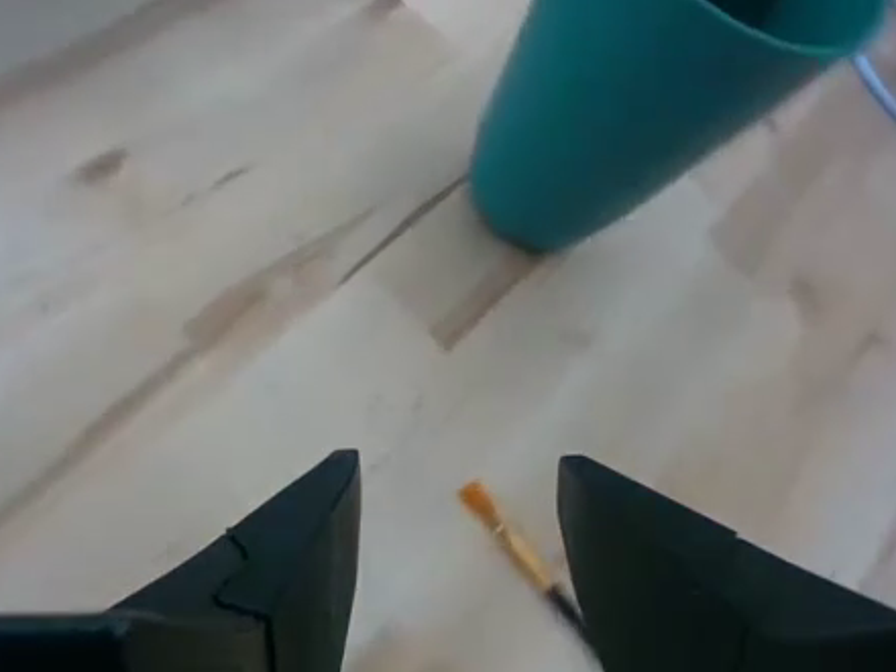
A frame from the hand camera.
### what sideways move puts the gripper in line with the paintbrush?
0.5 inches to the right

### How much reach is still needed along the approach axis to get level with the paintbrush?
A. 3.7 inches
B. 5.7 inches
A

### how far up or down should you move the gripper, in its own frame, to line up on the paintbrush?
A. 2.4 inches down
B. 2.4 inches up
A

